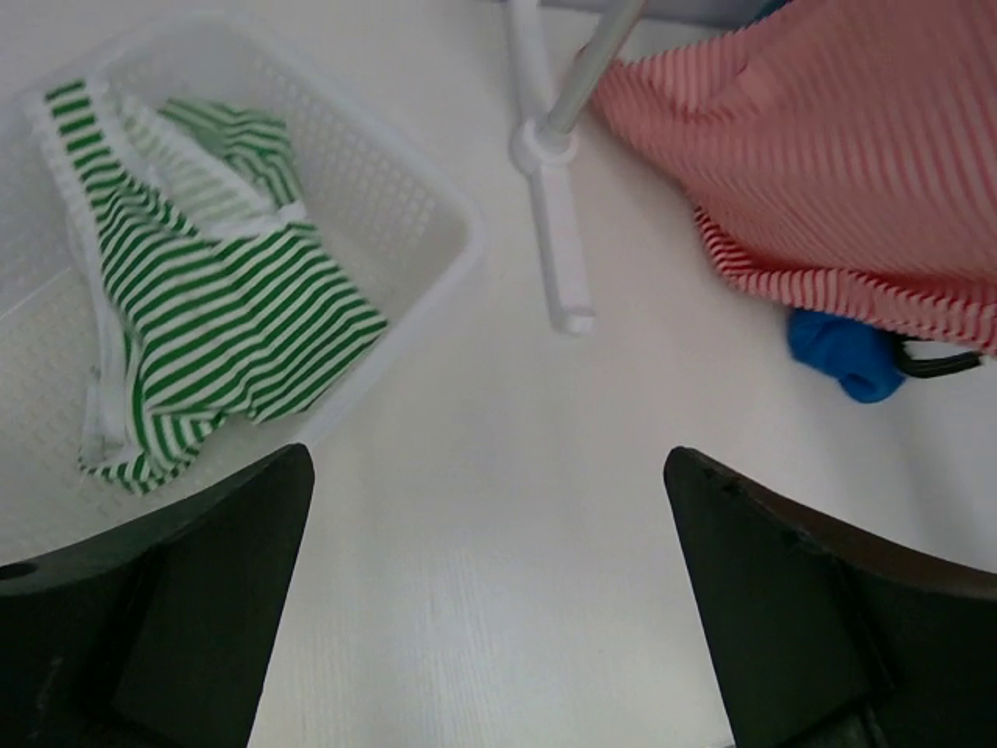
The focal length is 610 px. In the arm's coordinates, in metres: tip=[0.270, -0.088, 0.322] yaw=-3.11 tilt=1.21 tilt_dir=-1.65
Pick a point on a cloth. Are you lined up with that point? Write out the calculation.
Cloth: pixel (226, 315)
Going straight down, the gripper lands at: (378, 542)
Gap right in the picture ≈ -0.105 m
Gap up in the picture ≈ 0.119 m
Picture right, in the arm's axes = (cos(yaw), sin(yaw)) = (cos(-3.11), sin(-3.11)) = (-1.000, -0.032)
Picture up, in the arm's axes = (-sin(yaw), cos(yaw)) = (0.032, -1.000)
Move = gap right × picture right + gap up × picture up = -0.105 × (-1.000, -0.032) + 0.119 × (0.032, -1.000) = (0.109, -0.116) m
New position = tip + move = (0.270, -0.088) + (0.109, -0.116) = (0.379, -0.204) m
Length of the move = √(0.109² + (-0.116)²) = 0.159 m
Lined up (within 0.02 m)? 0.159 ≥ 0.02, so no
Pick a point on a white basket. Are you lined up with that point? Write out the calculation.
White basket: pixel (399, 226)
Going straight down, the gripper lands at: (378, 542)
Gap right in the picture ≈ -0.005 m, ignoring height (the point only appears right of the landing spot because of the viewpoint)
Gap up in the picture ≈ 0.224 m
Picture right, in the arm's axes = (cos(yaw), sin(yaw)) = (cos(-3.11), sin(-3.11)) = (-1.000, -0.032)
Picture up, in the arm's axes = (-sin(yaw), cos(yaw)) = (0.032, -1.000)
Move = gap right × picture right + gap up × picture up = -0.005 × (-1.000, -0.032) + 0.224 × (0.032, -1.000) = (0.012, -0.224) m
New position = tip + move = (0.270, -0.088) + (0.012, -0.224) = (0.282, -0.312) m
Length of the move = √(0.012² + (-0.224)²) = 0.224 m
Lined up (within 0.02 m)? 0.224 ≥ 0.02, so no
